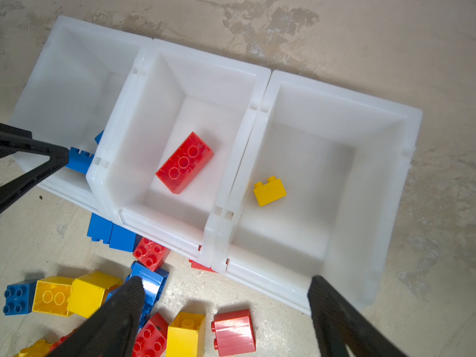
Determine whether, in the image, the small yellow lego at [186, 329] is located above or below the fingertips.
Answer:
below
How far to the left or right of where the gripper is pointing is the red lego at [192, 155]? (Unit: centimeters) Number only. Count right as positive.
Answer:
-3.6
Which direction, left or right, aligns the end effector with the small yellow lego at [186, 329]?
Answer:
left
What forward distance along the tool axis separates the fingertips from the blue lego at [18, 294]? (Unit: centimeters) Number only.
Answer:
9.7
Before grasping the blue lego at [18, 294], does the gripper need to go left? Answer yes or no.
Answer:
yes
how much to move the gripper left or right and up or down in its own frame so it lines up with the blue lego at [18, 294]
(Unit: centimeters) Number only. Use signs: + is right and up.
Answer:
-24.9, -14.1
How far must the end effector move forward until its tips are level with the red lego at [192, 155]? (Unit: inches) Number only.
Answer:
6.2
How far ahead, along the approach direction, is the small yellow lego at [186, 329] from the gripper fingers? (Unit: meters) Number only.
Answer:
0.055
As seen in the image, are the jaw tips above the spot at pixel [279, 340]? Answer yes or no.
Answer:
yes
